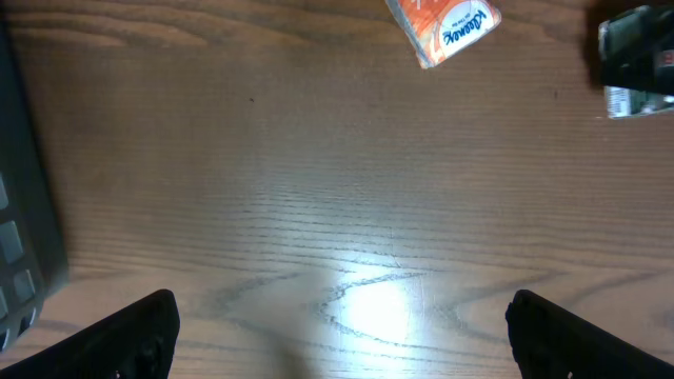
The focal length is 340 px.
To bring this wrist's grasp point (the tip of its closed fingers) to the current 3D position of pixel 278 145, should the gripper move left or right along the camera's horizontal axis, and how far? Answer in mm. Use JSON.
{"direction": "left", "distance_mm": 46}

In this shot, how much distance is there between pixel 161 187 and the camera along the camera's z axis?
0.275m

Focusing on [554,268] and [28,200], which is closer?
[28,200]

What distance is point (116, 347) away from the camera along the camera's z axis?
0.075 metres

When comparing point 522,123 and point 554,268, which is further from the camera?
point 554,268

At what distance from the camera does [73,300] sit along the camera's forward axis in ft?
0.990

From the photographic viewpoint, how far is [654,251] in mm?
281

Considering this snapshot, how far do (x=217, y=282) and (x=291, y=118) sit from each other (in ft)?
0.510

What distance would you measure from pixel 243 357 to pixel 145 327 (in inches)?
10.34

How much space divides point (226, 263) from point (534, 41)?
294mm

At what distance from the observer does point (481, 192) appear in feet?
0.892

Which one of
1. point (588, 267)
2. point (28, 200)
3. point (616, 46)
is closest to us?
point (616, 46)

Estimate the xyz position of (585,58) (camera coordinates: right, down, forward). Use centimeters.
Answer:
(17.8, -9.6, 24.6)

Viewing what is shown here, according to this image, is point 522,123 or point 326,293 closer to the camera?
point 522,123

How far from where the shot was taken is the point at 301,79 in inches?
9.95

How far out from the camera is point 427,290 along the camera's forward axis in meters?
0.294

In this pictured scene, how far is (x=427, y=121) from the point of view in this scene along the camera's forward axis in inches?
10.19

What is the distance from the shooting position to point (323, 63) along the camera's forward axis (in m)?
0.250

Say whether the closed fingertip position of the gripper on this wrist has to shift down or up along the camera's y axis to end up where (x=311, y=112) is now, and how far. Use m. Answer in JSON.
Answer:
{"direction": "up", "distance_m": 0.093}

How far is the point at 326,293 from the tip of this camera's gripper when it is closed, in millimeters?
209

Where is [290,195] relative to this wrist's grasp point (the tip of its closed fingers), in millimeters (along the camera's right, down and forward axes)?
(-39, -30, 180)

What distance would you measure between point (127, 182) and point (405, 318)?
26.0 centimetres

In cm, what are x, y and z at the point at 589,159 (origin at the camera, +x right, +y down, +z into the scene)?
(19.4, -2.4, 26.4)

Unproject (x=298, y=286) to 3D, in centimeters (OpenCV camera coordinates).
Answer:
(-3.5, 8.3, 29.5)

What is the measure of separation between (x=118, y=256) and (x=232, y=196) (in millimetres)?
116

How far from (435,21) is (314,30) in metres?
0.085

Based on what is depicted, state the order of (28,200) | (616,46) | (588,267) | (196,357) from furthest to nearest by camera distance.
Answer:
(196,357), (588,267), (28,200), (616,46)
